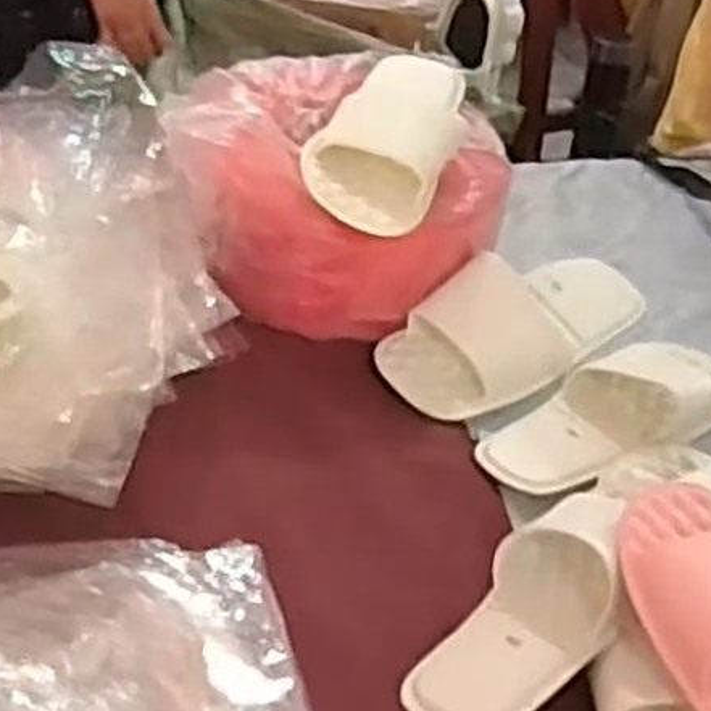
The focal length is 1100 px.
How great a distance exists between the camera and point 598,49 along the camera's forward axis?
57.77 inches

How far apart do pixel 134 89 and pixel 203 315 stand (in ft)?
0.920

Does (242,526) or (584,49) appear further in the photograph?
(584,49)

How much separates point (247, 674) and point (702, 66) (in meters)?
0.979

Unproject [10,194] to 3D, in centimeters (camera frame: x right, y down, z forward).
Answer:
(-28.8, -13.5, 92.1)

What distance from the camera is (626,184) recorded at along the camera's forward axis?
42.99 inches

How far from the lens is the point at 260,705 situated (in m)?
0.608

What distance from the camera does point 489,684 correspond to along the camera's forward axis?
654 millimetres

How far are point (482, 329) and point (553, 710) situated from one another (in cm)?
31.6

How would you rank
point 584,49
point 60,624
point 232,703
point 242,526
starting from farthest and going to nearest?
point 584,49 > point 242,526 > point 60,624 > point 232,703

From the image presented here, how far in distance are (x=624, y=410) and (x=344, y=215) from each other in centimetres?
26.2

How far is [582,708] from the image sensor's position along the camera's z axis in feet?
2.135

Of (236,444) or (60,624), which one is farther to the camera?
(236,444)

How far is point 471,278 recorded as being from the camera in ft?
2.906

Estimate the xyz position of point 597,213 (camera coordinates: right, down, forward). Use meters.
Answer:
(0.232, -0.136, 1.049)

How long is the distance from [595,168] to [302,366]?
17.17 inches

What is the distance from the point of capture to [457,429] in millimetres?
835

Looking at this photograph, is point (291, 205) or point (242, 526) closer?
point (242, 526)

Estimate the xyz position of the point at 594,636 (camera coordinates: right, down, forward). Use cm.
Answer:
(14.3, 16.8, 66.7)

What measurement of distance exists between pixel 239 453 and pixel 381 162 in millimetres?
257

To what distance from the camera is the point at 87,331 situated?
75.2cm

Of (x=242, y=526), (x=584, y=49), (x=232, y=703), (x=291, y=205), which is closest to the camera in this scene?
(x=232, y=703)

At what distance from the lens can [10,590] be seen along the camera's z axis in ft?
2.257
